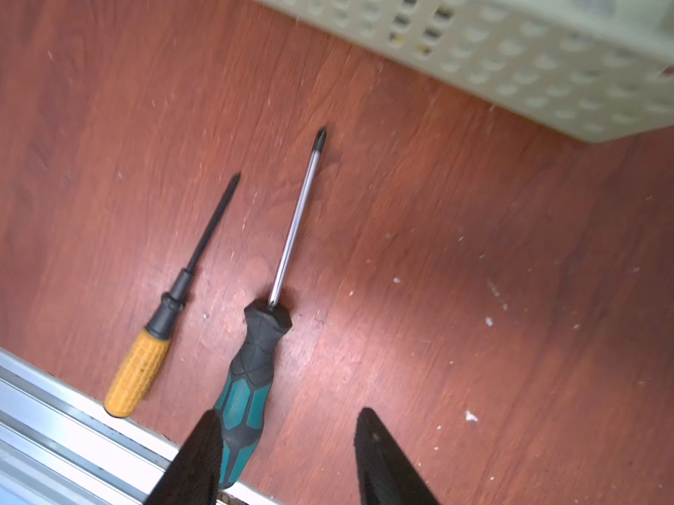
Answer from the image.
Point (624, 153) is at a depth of 19 centimeters.
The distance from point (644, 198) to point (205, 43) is 26 centimeters.
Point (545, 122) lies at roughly 18 centimeters from the camera.
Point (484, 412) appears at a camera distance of 20 centimeters.
